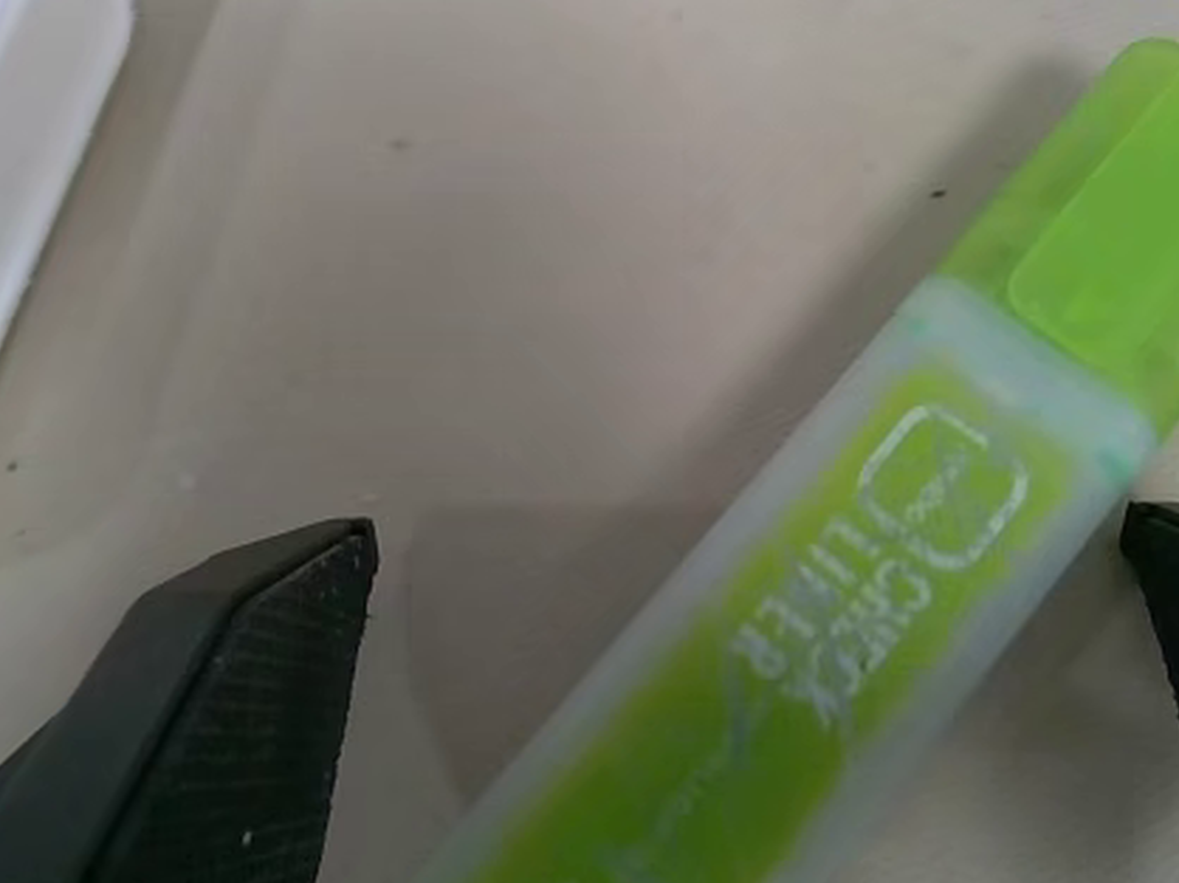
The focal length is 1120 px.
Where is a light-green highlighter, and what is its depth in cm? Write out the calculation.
Pixel: (647, 850)
Edge pixels: (730, 510), (967, 693)
Size in the image = sqrt((967 - 730)**2 + (693 - 510)**2) = 299 px
True size ~ 2.3 cm
Depth = focal length * true size / size in the image = 1120 * 2.3 / 299 = 8.6 cm
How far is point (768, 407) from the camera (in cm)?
10.8
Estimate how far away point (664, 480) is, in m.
0.11
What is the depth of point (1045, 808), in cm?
9.6
